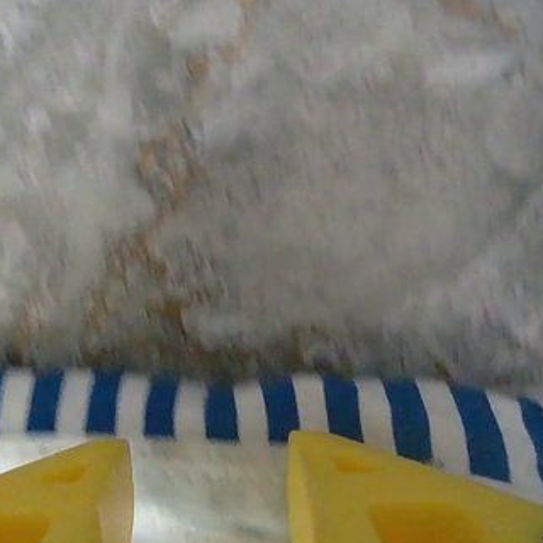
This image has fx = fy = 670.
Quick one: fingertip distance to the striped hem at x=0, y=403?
3.5 centimeters.
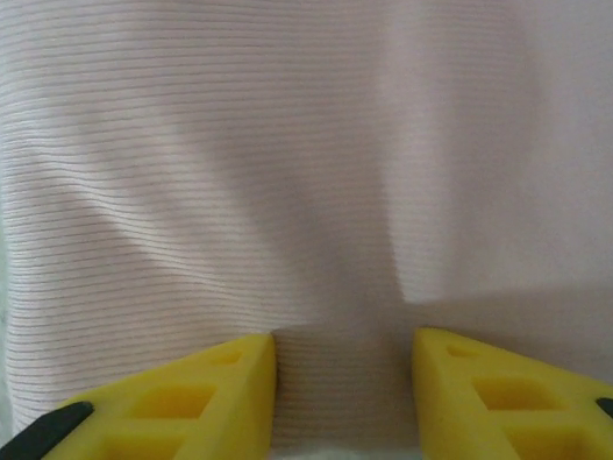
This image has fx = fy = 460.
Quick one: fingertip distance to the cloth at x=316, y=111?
5.3 centimeters.
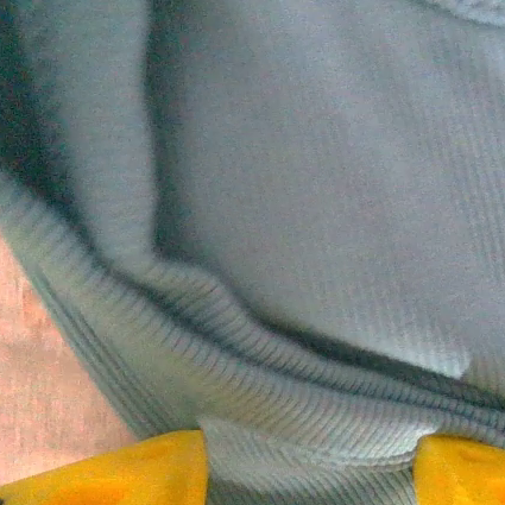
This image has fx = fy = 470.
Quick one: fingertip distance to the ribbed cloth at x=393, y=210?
5.1 centimeters.
